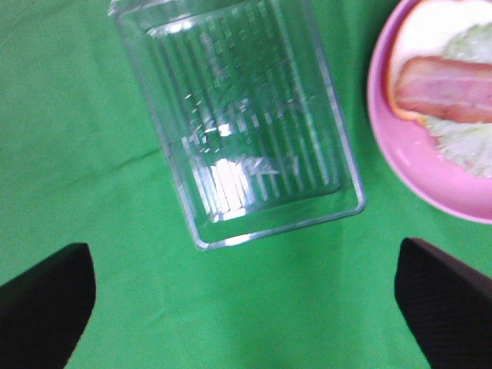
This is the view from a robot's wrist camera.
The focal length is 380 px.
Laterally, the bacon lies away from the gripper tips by 14.9 cm to the right.
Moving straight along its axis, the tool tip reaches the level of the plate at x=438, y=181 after 18.2 cm.
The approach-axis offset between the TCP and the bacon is 17.8 cm.
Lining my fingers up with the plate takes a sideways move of 16.0 cm to the right.
